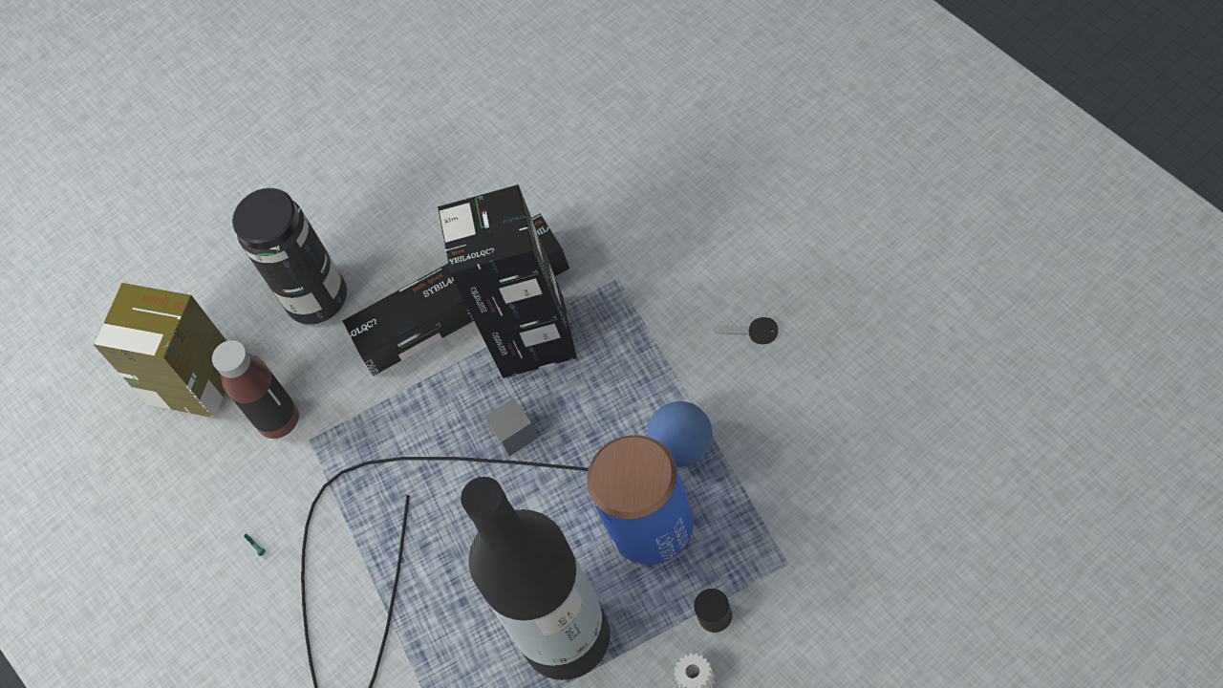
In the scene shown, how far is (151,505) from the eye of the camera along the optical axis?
5.284ft

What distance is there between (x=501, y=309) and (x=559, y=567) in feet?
0.937

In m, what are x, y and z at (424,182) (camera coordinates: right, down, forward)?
(-0.184, -0.158, 1.729)

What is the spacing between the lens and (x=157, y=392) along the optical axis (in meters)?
1.622

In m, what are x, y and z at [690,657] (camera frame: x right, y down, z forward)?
(0.064, 0.255, 1.430)

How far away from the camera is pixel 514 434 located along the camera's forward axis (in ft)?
5.072

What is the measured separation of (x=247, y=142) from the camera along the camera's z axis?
1790 millimetres

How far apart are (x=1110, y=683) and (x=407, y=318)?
0.687 metres

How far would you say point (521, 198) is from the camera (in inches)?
57.65

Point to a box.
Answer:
(163,349)

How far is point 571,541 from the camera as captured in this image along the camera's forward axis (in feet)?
4.992

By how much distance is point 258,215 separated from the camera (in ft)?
5.097

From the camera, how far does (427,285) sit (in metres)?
1.626

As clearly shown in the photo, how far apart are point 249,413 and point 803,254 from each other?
1.712ft

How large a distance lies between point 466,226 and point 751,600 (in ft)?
1.284

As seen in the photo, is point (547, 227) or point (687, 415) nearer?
point (687, 415)

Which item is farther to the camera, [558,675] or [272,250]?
[272,250]
